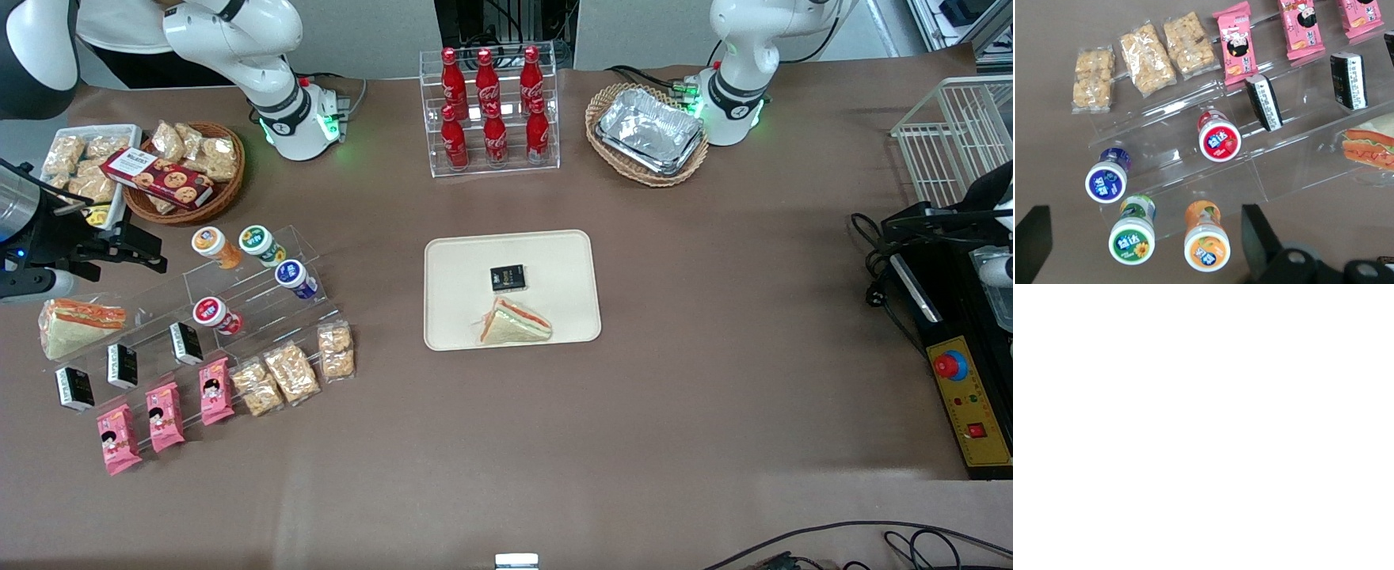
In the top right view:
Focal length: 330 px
Measured along its longest side, the green gum at (1132, 234) is about 9.1 cm.
To grasp the green gum at (1132, 234), the gripper must open about 5.0 cm.
